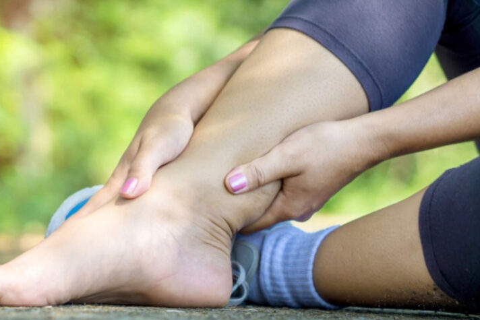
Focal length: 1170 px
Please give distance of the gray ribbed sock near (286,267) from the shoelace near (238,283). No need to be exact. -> 5 centimeters
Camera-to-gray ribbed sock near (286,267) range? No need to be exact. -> 112 centimeters
